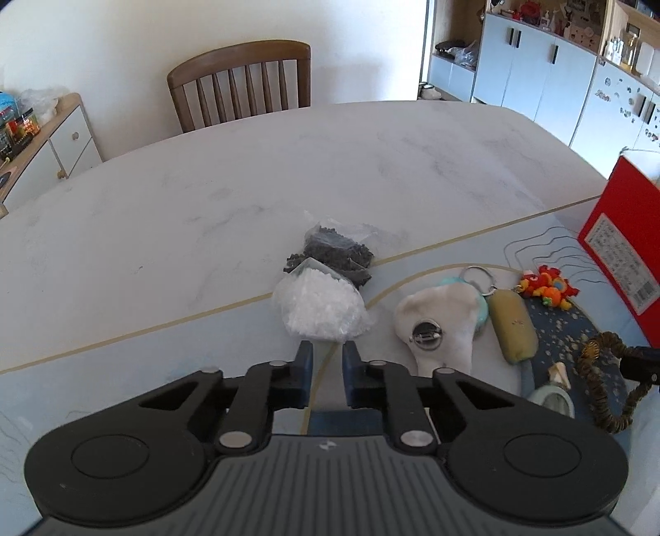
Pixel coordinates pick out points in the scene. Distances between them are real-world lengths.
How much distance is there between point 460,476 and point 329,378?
128 mm

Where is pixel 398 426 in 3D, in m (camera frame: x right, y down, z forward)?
(0.017, 0.035, 0.065)

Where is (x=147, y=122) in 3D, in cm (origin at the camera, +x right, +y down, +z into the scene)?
(-60.8, -52.4, 83.0)

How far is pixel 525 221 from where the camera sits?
0.830 feet

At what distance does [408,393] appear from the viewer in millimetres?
83

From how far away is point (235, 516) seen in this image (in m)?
0.038

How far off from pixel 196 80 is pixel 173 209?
29.74 inches

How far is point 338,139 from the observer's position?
0.335 meters

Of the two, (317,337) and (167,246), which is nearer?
(317,337)

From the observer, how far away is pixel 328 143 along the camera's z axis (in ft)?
1.082

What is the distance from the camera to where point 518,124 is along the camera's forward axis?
1.345ft

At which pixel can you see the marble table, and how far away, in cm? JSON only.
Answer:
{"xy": [248, 173], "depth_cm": 29.5}

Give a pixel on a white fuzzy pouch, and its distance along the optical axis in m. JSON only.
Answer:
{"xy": [437, 318], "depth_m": 0.153}

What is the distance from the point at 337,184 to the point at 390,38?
3.417ft

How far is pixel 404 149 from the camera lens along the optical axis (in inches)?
12.74

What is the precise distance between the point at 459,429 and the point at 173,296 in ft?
0.663

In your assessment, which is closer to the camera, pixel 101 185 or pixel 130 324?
pixel 130 324

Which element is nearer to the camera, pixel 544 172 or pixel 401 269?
pixel 401 269

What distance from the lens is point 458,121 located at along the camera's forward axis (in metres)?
0.387

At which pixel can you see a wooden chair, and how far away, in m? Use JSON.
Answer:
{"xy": [241, 85], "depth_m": 0.835}
